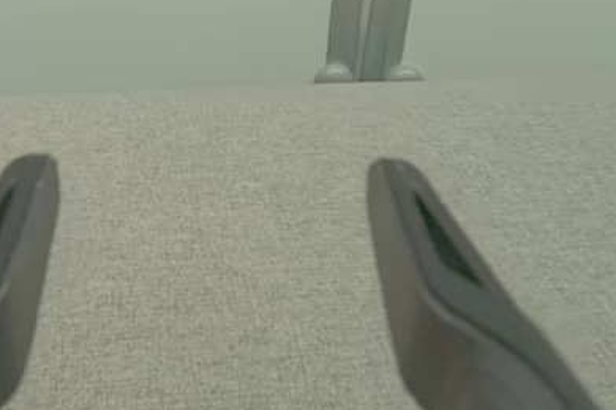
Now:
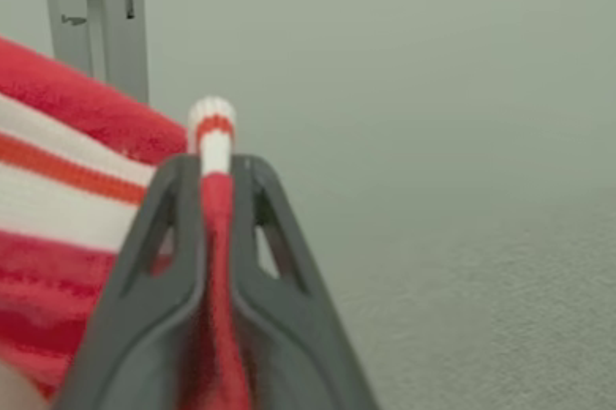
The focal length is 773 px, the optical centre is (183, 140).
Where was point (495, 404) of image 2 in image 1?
out of view
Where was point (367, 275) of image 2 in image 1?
out of view
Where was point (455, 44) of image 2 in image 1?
out of view
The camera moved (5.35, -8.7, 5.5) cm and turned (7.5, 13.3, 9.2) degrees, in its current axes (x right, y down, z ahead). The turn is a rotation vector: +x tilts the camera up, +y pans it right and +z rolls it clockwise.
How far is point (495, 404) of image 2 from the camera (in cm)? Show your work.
Match in image 1: out of view, so can't triangulate
Depth by eye ~ 34.7 cm
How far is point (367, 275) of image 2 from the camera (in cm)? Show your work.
Match in image 1: out of view, so can't triangulate
Depth by eye ~ 46.2 cm
